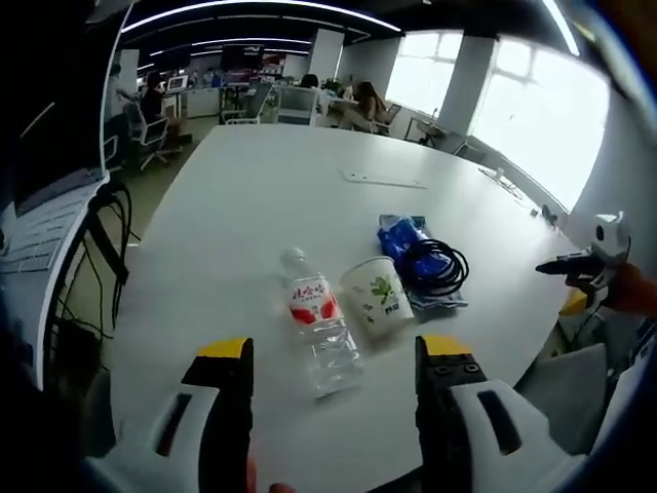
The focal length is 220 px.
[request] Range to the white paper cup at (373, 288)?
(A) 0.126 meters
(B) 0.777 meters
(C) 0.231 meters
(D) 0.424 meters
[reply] C
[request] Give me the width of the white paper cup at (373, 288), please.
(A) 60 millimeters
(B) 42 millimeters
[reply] A
